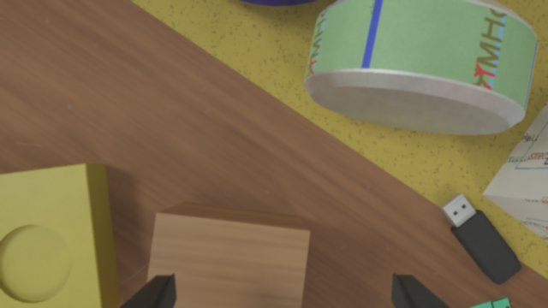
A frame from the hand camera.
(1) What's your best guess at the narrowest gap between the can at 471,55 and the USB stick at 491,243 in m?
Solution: 0.032
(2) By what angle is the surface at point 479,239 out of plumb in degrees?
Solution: 90
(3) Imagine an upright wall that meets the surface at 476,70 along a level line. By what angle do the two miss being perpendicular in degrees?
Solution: 11
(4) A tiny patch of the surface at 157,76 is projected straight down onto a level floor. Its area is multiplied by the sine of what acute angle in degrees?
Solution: 90
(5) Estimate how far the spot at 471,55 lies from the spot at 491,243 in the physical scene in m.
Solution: 0.113
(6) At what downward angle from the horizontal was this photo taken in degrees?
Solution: 87
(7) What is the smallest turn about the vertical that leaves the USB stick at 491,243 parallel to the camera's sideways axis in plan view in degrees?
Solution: 53
